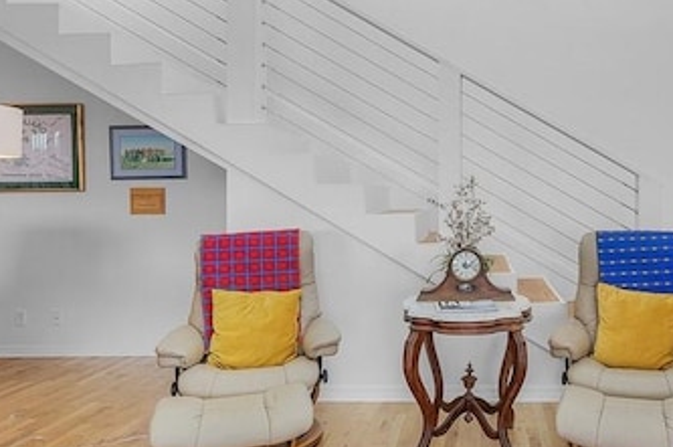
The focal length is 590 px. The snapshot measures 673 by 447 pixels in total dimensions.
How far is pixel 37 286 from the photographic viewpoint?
16.0 ft

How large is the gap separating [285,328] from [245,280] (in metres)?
0.40

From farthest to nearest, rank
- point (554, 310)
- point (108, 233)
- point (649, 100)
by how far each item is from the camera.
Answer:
1. point (108, 233)
2. point (649, 100)
3. point (554, 310)

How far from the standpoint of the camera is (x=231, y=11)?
373 cm

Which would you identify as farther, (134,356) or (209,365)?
(134,356)

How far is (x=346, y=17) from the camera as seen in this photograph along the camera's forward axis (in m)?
4.46

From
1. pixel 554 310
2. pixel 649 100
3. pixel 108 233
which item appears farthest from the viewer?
pixel 108 233

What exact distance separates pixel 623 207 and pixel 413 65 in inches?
73.3

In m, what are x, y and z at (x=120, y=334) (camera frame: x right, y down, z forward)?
(-1.55, 0.82, 4.80)

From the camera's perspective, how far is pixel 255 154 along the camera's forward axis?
11.6 ft

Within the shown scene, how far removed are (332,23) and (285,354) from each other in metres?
2.64

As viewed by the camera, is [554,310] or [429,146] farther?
[429,146]

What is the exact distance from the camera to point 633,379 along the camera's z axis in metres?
2.38

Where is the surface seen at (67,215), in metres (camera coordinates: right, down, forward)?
(-1.93, -0.07, 4.85)

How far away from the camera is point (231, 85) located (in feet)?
12.2

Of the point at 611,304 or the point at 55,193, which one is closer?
the point at 611,304

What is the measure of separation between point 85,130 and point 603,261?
3.84 m

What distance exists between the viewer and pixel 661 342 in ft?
8.18

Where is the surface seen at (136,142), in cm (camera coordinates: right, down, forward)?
(-143, -60, 475)

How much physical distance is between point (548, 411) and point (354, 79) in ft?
8.79

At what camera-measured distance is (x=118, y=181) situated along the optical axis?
4.79 metres

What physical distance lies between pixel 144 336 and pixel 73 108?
177cm

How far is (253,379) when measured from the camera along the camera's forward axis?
2709 millimetres
